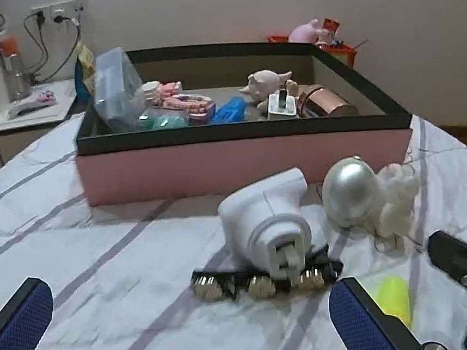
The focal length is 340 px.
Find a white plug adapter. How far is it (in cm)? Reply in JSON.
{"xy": [266, 229], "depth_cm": 17.3}
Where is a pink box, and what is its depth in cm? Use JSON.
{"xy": [121, 167], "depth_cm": 24.3}
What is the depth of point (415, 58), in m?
1.398
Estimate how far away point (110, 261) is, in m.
0.211
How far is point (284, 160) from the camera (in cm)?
25.1
